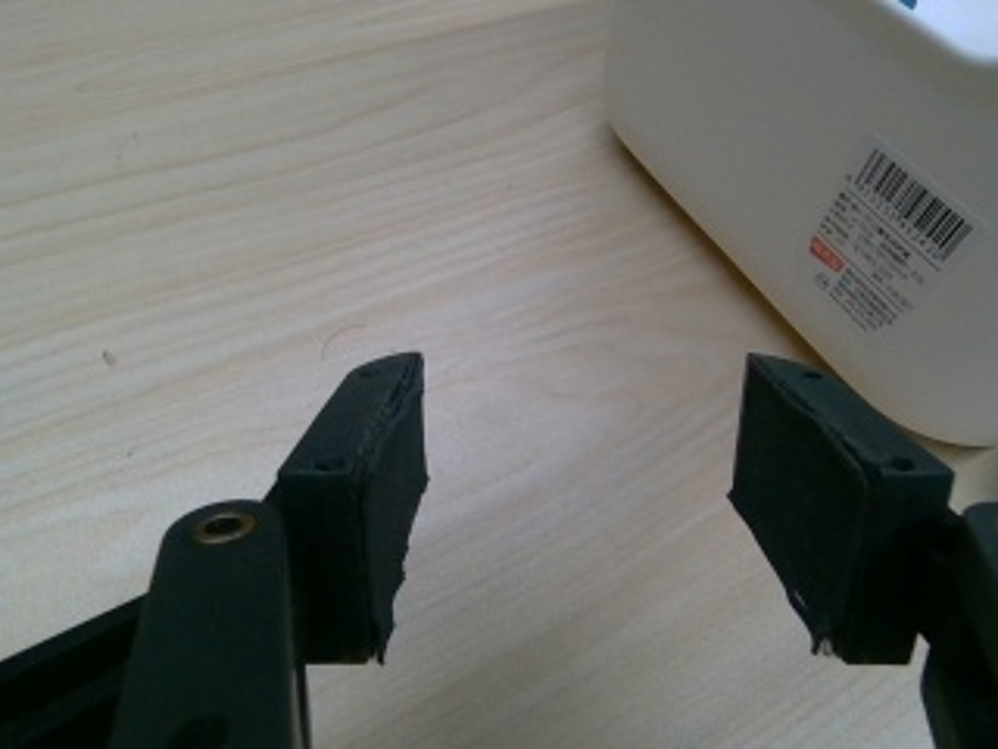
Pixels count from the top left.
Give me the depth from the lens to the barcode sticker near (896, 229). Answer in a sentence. From the lens, the barcode sticker near (896, 229) is about 13.5 cm away.
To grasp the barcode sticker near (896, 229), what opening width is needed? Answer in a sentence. Edge to edge, the barcode sticker near (896, 229) spans 2.7 cm.
